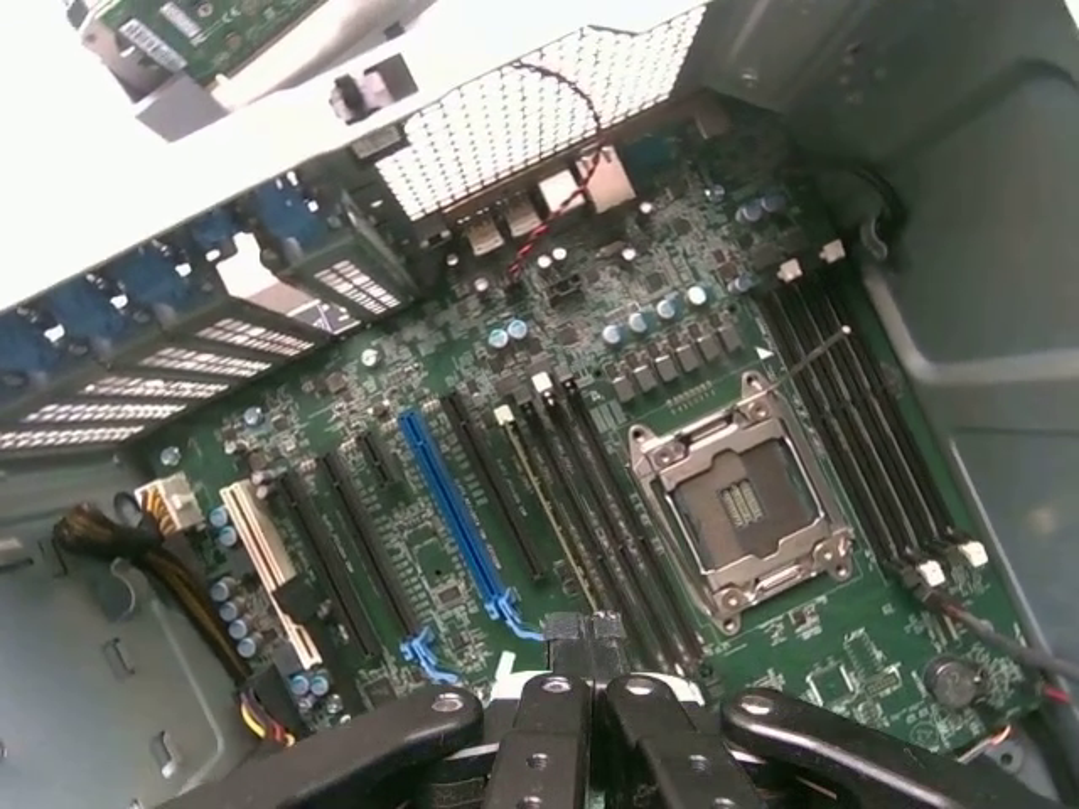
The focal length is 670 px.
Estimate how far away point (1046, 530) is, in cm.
25.7
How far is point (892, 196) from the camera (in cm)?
25.5
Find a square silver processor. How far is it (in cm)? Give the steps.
Position in the image: (735, 487)
Edge pixels: (702, 419), (782, 590)
Span in the image = sqrt((782 - 702)**2 + (590 - 419)**2) = 189 px
Real span ~ 8.4 cm
Depth = focal length * real span / span in the image = 670 * 8.4 / 189 = 29.8 cm
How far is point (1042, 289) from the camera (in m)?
0.210
